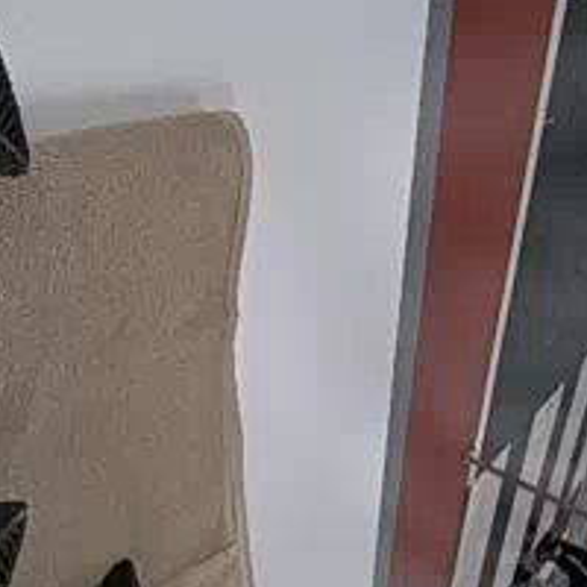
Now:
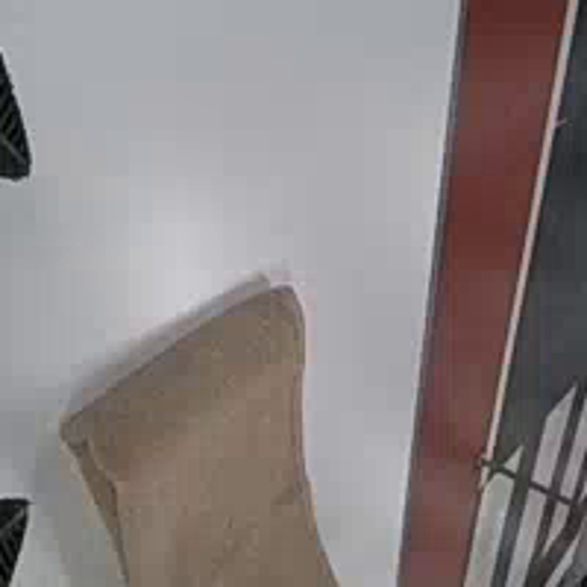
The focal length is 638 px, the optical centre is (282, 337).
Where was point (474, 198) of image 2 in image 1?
[461, 196]
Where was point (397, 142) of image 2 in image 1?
[365, 143]
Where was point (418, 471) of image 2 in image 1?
[405, 469]
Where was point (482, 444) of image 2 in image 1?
[470, 443]
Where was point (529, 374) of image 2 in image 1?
[517, 372]
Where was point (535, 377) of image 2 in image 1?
[523, 375]
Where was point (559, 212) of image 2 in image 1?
[547, 211]
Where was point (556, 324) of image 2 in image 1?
[544, 322]
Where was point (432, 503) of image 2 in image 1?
[420, 501]
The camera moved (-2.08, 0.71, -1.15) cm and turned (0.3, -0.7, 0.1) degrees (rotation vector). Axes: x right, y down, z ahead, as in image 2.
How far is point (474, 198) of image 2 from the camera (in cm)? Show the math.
Same point in image 1: (461, 196)
Lens distortion: small
Corrected for the turn = (461, 196) rotated by (-0.3, 0.7, -0.1) degrees = (469, 199)
Parallax in x = 469 − 474 = -5 px, too small to triangulate
Estimated depth ≈ 244.8 cm
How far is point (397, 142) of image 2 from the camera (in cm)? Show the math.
Same point in image 1: (365, 143)
Lens distortion: small
Corrected for the turn = (365, 143) rotated by (-0.3, 0.7, -0.1) degrees = (372, 146)
Parallax in x = 372 − 397 = -25 px
Pixels from centre = 372 − 282 = 90 px
Depth = (focal length × move right − pixels from centre × move ahead) / parallax = (638 × (-2.08) − 90 × (-1.15)) / (-25) = (-1327.04 − (-103.5)) / (-25) = -1223.54 / (-25) = 48.9 cm
